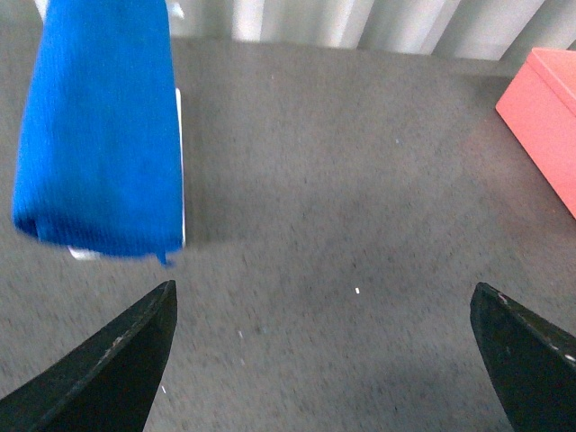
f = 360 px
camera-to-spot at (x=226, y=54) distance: 54.0 cm
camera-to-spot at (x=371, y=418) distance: 29.6 cm
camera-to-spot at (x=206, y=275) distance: 33.8 cm
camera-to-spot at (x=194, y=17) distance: 53.0 cm
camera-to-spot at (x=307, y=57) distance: 57.6 cm
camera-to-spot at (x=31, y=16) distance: 49.2 cm
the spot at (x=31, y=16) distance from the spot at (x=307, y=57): 39.4 cm
